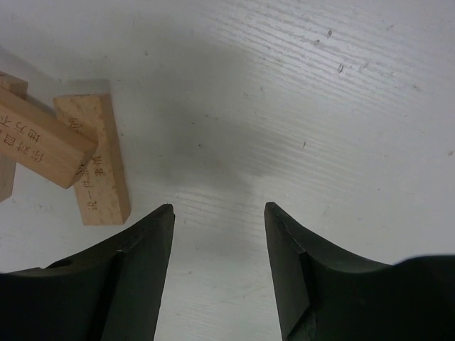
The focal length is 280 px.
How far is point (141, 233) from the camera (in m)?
0.10
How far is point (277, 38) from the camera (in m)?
0.14
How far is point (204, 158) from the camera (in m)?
0.17
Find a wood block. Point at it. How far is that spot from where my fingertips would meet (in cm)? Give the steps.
Where the fingertips would meet: pixel (219, 208), depth: about 14.9 cm
Wood block: pixel (102, 191), depth: about 15.8 cm
Ahead = object depth - fingertip depth = 15.8 - 14.9 = 0.9 cm
Right of the fingertips: about -6.7 cm
Down from the fingertips: about -0.9 cm
Total distance = sqrt(ahead^2 + right^2 + down^2) = sqrt(0.9^2 + (-6.7)^2 + (-0.9)^2) = 6.8 cm
